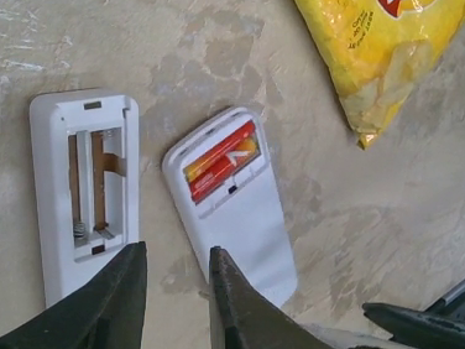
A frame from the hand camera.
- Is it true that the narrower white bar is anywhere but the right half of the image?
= yes
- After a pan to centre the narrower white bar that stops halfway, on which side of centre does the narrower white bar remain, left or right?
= left
